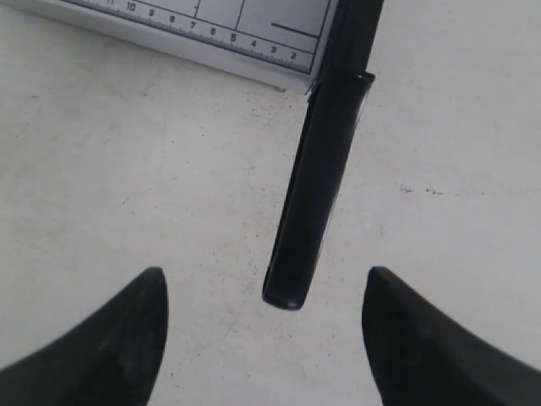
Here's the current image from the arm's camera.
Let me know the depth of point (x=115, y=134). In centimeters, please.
23.9 centimetres

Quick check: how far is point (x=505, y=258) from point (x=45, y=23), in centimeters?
29.7 centimetres

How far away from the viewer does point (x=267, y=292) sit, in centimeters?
16.2 centimetres

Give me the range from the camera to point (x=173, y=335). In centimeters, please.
23.9 centimetres

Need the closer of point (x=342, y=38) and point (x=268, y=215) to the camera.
point (x=342, y=38)

